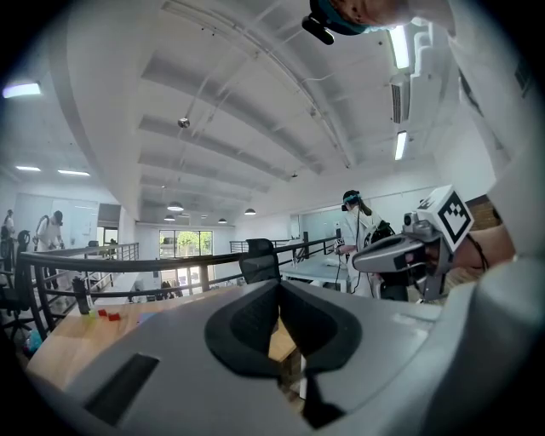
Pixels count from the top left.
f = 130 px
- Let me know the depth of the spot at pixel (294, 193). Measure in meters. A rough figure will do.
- 5.60 m.
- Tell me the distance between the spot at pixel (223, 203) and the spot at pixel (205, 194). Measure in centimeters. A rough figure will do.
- 138 cm.
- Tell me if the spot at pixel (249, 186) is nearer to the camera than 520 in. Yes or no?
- Yes.
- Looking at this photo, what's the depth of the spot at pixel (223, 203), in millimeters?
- 6882 mm.
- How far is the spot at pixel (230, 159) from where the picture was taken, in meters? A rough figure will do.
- 4.08 m.
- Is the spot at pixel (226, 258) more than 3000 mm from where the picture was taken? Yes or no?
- No.
